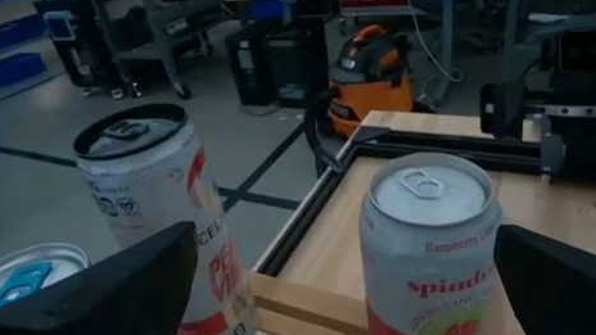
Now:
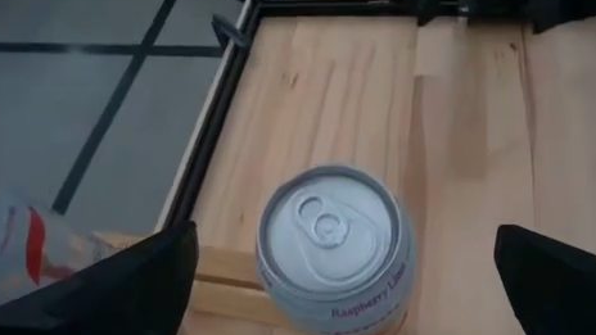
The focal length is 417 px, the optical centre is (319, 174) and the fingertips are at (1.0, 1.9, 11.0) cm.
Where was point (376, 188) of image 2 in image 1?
[472, 174]
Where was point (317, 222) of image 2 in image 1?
[419, 185]
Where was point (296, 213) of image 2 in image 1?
[401, 179]
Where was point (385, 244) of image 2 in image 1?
[478, 203]
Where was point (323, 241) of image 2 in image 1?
[422, 195]
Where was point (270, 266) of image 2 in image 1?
[376, 208]
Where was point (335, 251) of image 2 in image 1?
[433, 203]
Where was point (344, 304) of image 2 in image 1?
[438, 239]
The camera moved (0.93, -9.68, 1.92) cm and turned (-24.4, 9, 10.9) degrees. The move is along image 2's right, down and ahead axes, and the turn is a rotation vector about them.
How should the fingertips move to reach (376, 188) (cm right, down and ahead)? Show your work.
Same point in image 1: (472, 174)
Lens distortion: small
Corrected for the turn = (472, 174) rotated by (24.4, -9, -10.9) degrees = (392, -36)
Disparity in y = -36 - 188 = -224 px
Pixels from centre = -36 - 174 = -210 px
Depth = (focal length * move down - pixels from centre * move ahead) / disparity = (417 * (-9.68) - (-210) * 1.92) / (-224) = (-4036.56 - (-403.2)) / (-224) = -3633.36 / (-224) = 16.2 cm
Right of the camera = (x - centre x) * depth / focal length = (376 - 319) * 16.2 / 417 = 2.2 cm
Down from the camera = (y - centre y) * depth / focal length = (188 - 174) * 16.2 / 417 = 0.5 cm
Offset = (right, down, depth) - fingertips = (2.2, 0.5, 16.2) - (1.0, 1.9, 11.0) = (1.2, -1.4, 5.2) cm
Between the fingers? no
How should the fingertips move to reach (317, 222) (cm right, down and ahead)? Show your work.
Same point in image 1: (419, 185)
Lens distortion: small
Corrected for the turn = (419, 185) rotated by (24.4, -9, -10.9) degrees = (340, -14)
Disparity in y = -14 - 222 = -236 px
Pixels from centre = -14 - 174 = -188 px
Depth = (focal length * move down - pixels from centre * move ahead) / disparity = (417 * (-9.68) - (-188) * 1.92) / (-236) = (-4036.56 - (-360.96)) / (-236) = -3675.6 / (-236) = 15.6 cm
Right of the camera = (x - centre x) * depth / focal length = (317 - 319) * 15.6 / 417 = -0.1 cm
Down from the camera = (y - centre y) * depth / focal length = (222 - 174) * 15.6 / 417 = 1.8 cm
Offset = (right, down, depth) - fingertips = (-0.1, 1.8, 15.6) - (1.0, 1.9, 11.0) = (-1.1, -0.1, 4.6) cm
Between the fingers? no
